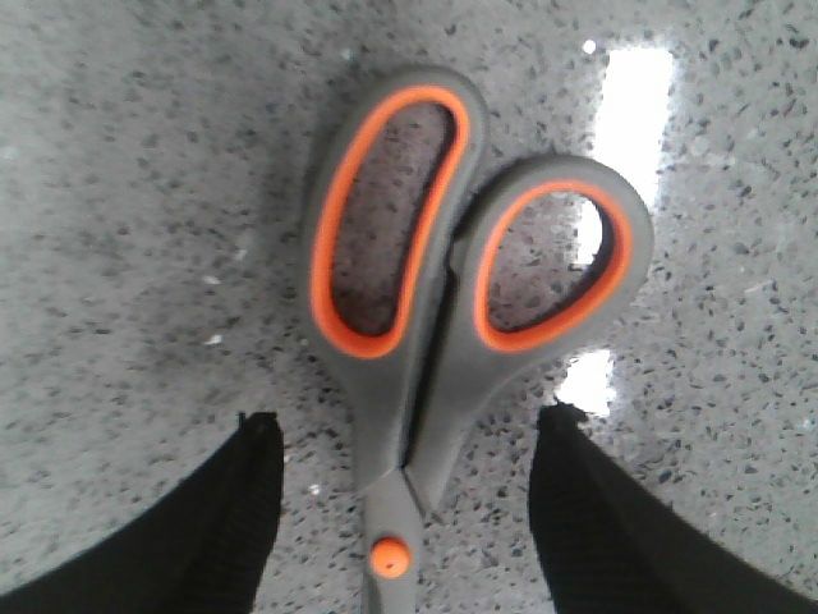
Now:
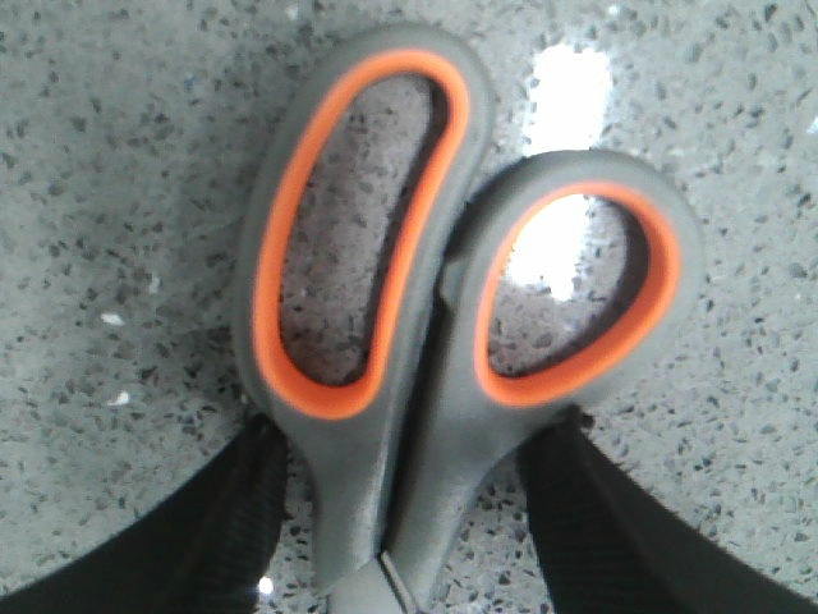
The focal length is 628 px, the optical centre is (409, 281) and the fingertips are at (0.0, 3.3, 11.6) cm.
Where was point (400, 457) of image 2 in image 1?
[419, 389]
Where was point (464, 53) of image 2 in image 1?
[465, 85]
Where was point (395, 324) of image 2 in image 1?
[414, 289]
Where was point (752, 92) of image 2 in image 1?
[699, 107]
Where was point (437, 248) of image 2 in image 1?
[447, 230]
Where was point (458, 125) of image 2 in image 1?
[460, 139]
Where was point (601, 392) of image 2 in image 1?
[578, 343]
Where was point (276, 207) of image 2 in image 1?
[330, 199]
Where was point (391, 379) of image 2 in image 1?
[412, 330]
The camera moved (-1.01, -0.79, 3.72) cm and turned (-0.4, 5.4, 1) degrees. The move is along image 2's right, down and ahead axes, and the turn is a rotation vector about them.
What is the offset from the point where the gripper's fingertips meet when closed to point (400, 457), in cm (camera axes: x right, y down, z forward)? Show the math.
Same point in image 1: (419, 389)
Lens distortion: small
Corrected for the turn = (419, 389) rotated by (0.4, -5.4, -1) degrees = (362, 385)
Disparity in y = 385 − 457 = -72 px
Pixels from centre = 385 − 281 = 104 px
Depth = (focal length × move down − pixels from centre × move ahead) ÷ disparity = (628 × (-0.79) − 104 × 3.72) ÷ (-72) = (-496.12 − 386.88) ÷ (-72) = -883 ÷ (-72) = 12.3 cm
Right of the camera = (x − centre x) × depth ÷ focal length = (400 − 409) × 12.3 ÷ 628 = -0.2 cm
Down from the camera = (y − centre y) × depth ÷ focal length = (457 − 281) × 12.3 ÷ 628 = 3.4 cm
From the fingertips = (right, down, depth) − fingertips = (-0.2, 3.4, 12.3) − (0.0, 3.3, 11.6) = (-0.2, 0.1, 0.7) cm
Between the fingers? maybe
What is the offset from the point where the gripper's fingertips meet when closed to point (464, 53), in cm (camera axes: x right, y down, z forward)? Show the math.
Same point in image 1: (465, 85)
Lens distortion: small
Corrected for the turn = (465, 85) rotated by (0.4, -5.4, -1) degrees = (402, 80)
Disparity in x = 402 − 464 = -62 px
Pixels from centre = 402 − 409 = -7 px
Depth = (focal length × move right − pixels from centre × move ahead) ÷ disparity = (628 × (-1.01) − (-7) × 3.72) ÷ (-62) = (-634.28 − (-26.04)) ÷ (-62) = -608.24 ÷ (-62) = 9.8 cm
Right of the camera = (x − centre x) × depth ÷ focal length = (464 − 409) × 9.8 ÷ 628 = 0.9 cm
Down from the camera = (y − centre y) × depth ÷ focal length = (53 − 281) × 9.8 ÷ 628 = -3.6 cm
From the fingertips = (right, down, depth) − fingertips = (0.9, -3.6, 9.8) − (0.0, 3.3, 11.6) = (0.9, -6.9, -1.8) cm
Between the fingers? no
